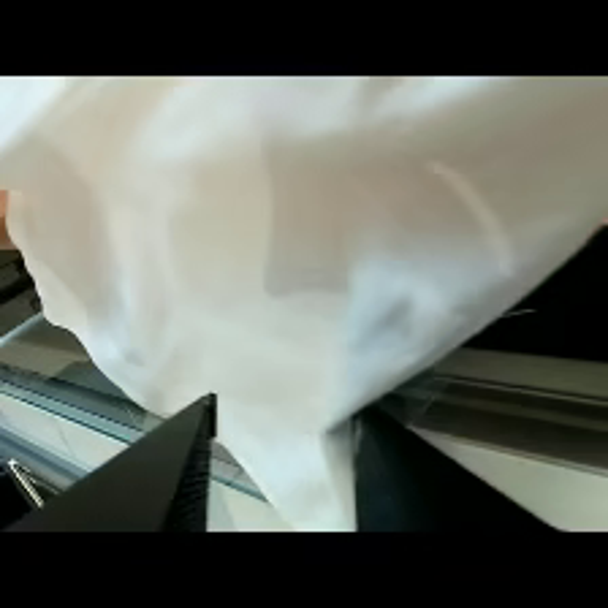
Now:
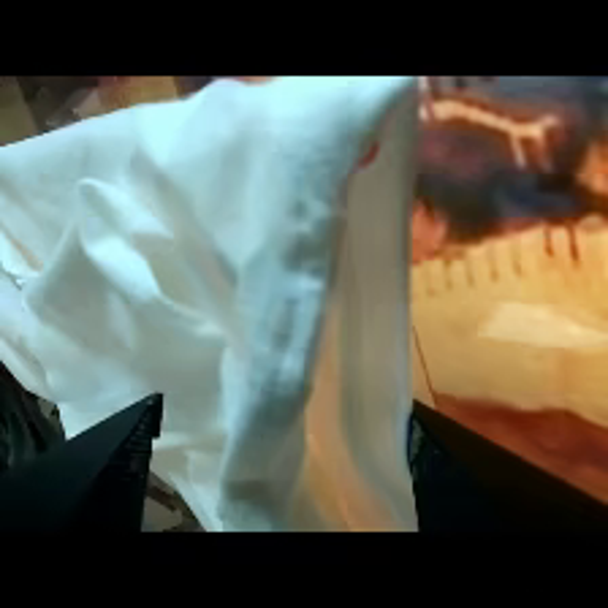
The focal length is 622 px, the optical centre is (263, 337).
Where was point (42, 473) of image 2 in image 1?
on the gripper
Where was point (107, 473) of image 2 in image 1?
on the gripper
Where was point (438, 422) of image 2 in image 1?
on the gripper
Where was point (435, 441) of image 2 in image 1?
on the gripper
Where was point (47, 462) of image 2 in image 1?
on the gripper
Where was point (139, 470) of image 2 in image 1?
on the gripper
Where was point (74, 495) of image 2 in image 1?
on the gripper
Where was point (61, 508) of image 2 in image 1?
on the gripper
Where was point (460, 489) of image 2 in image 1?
on the gripper
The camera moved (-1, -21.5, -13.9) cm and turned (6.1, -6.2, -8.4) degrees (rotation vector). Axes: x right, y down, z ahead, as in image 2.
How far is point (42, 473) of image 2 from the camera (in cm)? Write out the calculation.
Same point in image 1: it moves with the camera, so can't triangulate
Depth ≈ 11.7 cm
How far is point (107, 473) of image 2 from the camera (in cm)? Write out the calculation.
Same point in image 1: it moves with the camera, so can't triangulate
Depth ≈ 12.6 cm
